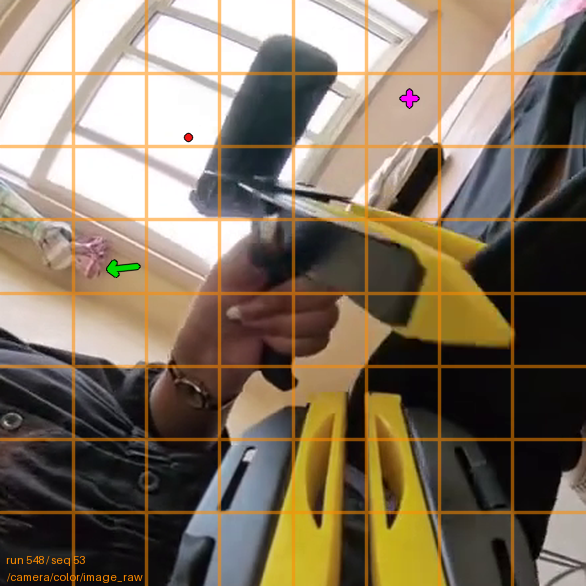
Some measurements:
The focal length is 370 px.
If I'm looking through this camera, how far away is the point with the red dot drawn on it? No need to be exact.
1.9 m

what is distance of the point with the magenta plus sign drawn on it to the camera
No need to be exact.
1.8 m

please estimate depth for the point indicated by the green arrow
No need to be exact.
1.8 m

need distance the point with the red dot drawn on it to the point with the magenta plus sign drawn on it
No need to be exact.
1.1 m

